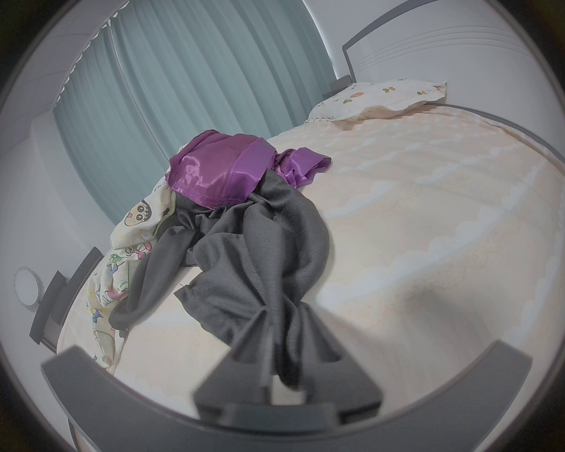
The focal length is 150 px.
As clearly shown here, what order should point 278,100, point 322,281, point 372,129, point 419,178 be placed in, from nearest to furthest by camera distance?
1. point 322,281
2. point 419,178
3. point 372,129
4. point 278,100

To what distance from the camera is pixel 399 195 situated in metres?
0.117

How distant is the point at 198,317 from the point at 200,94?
5.141ft

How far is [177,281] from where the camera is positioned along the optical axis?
5.99 inches

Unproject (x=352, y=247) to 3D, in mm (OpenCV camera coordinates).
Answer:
(50, 15, 102)

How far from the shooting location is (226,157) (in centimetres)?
18.8

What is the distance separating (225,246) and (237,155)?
0.133 metres

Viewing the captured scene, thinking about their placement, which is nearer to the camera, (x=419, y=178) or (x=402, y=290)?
(x=402, y=290)

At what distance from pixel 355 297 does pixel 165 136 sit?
1768 millimetres

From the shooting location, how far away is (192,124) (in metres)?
1.080

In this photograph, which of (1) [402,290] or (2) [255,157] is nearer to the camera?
(1) [402,290]

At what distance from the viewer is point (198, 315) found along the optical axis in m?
0.098

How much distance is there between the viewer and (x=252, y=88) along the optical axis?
96.6cm

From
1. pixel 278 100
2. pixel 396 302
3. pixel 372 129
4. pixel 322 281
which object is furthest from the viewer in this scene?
pixel 278 100

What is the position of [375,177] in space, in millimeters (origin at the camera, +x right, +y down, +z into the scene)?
(105, -55, 151)

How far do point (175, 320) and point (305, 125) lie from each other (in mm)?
930

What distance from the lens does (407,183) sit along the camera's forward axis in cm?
12.4

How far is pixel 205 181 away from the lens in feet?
0.564

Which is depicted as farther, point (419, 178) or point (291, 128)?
point (291, 128)

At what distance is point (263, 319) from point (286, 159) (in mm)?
189

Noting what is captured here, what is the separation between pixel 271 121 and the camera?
1150 millimetres

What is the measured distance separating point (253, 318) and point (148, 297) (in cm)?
15.9

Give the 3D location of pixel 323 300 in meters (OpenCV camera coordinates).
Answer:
(0.025, 0.044, 0.084)
